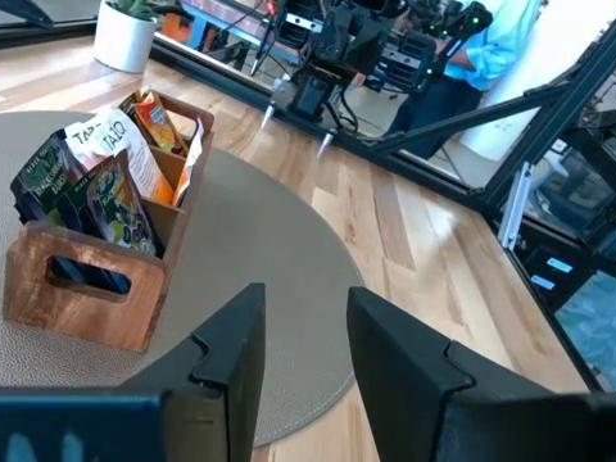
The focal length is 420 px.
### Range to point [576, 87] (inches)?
26.7 in.

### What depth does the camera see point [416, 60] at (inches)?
20.4 in.

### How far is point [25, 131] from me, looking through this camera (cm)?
33.9 cm.

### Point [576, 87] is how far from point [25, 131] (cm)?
75.7 cm.

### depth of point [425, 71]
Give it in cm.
52.6 cm.

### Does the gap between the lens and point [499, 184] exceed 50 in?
No.

